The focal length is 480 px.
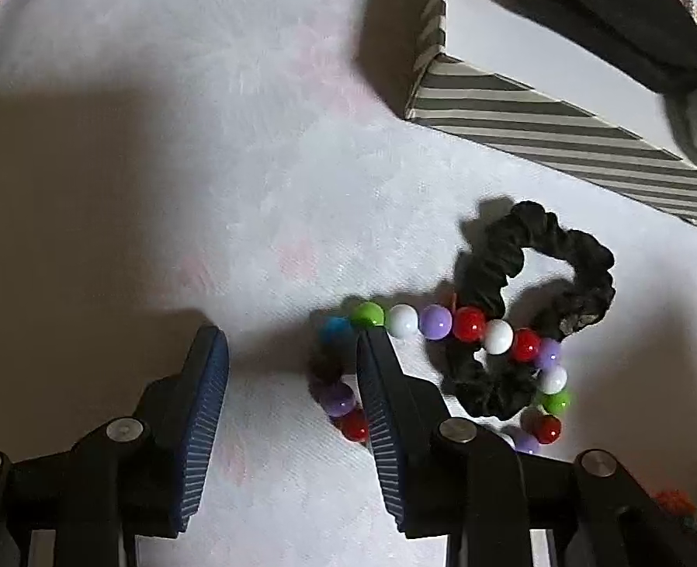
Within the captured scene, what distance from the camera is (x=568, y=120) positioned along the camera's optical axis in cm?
12.8

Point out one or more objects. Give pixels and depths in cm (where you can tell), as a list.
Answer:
- multicoloured bead bracelet (457, 325)
- black scrunchie (534, 293): 14.8 cm

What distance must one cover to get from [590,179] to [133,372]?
16.8 centimetres

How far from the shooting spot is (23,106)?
0.128 meters

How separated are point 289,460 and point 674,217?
0.590ft

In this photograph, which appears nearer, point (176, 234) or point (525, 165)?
point (176, 234)

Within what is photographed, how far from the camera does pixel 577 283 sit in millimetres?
152

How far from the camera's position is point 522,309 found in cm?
14.7

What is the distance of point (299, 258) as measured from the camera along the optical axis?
0.138 m

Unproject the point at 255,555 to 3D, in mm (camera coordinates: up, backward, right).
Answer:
(-80, -120, -24)

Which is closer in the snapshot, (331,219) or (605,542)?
(605,542)

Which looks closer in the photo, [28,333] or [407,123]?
[28,333]

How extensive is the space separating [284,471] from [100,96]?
0.132 meters

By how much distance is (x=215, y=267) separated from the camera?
13.2cm

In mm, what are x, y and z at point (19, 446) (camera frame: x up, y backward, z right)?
(-53, -112, -95)

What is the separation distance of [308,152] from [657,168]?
121 mm

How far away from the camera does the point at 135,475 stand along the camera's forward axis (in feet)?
0.237

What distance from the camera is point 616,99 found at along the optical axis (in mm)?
174
